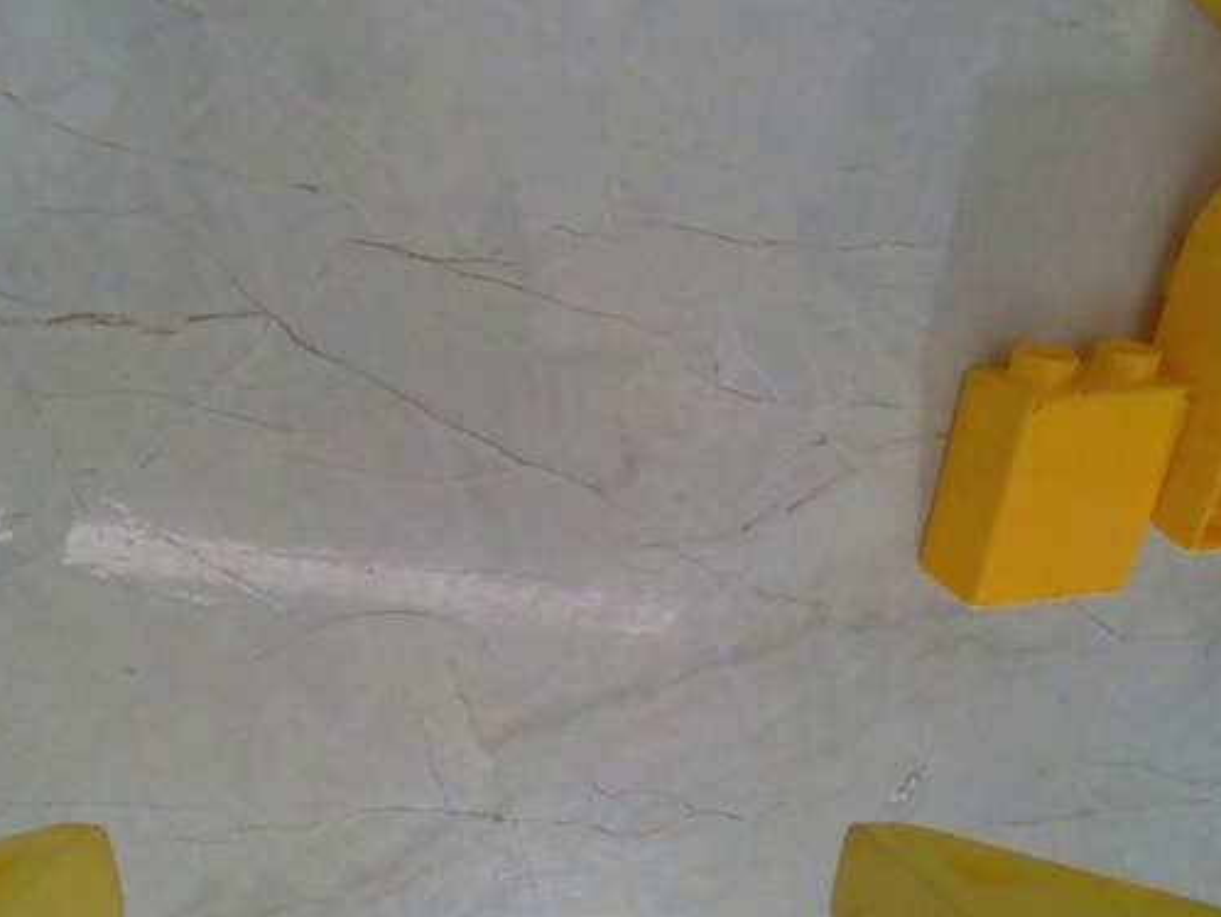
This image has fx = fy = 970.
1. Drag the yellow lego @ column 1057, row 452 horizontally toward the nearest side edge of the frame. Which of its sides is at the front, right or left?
right
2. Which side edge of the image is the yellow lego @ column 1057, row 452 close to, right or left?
right
